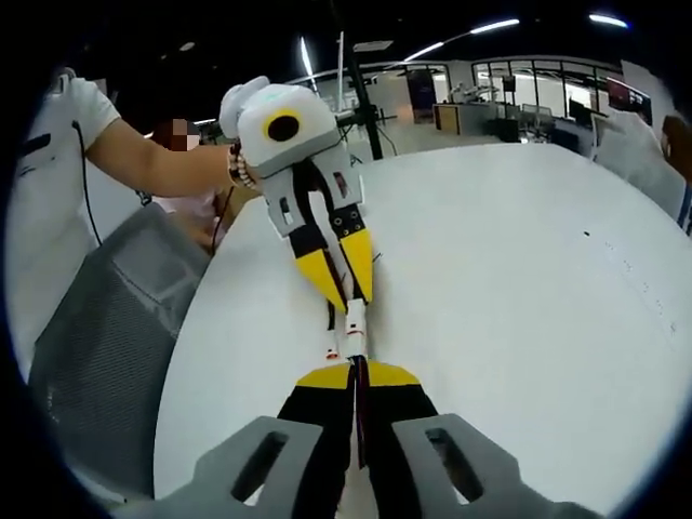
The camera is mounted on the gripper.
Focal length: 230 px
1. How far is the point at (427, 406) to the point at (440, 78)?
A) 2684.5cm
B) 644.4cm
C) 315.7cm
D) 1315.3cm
B
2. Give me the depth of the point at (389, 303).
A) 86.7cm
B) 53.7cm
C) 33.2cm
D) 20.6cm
D
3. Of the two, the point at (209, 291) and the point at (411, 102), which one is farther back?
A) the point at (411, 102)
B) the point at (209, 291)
A
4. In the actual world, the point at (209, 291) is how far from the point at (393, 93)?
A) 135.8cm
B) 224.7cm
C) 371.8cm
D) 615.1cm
D
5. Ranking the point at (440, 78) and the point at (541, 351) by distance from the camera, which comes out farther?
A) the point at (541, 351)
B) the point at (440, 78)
B
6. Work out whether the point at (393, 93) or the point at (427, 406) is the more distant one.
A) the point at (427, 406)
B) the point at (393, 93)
B
